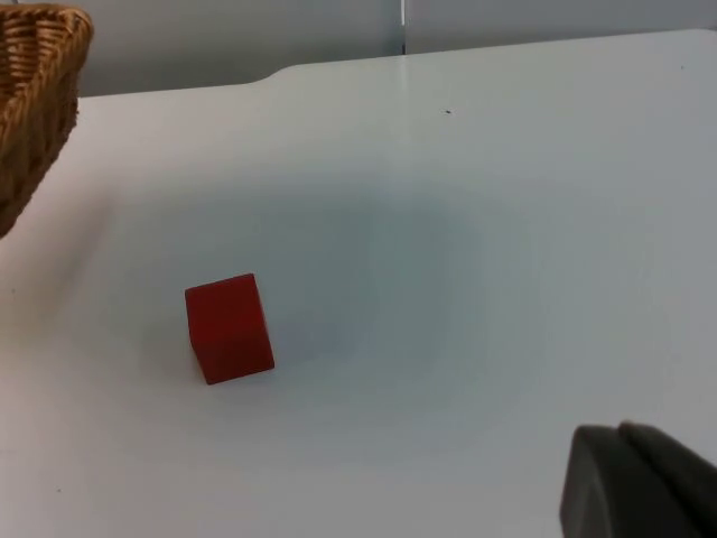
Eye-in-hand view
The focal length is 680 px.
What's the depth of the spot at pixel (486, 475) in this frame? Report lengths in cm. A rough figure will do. about 42 cm
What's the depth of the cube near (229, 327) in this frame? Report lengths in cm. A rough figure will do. about 45 cm
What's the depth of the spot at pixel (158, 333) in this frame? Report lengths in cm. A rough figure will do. about 51 cm
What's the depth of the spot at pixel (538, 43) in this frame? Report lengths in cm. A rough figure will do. about 76 cm
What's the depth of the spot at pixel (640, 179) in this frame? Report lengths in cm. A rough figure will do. about 59 cm
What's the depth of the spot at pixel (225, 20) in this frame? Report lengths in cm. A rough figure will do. about 76 cm
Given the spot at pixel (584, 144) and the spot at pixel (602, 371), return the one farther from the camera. the spot at pixel (584, 144)
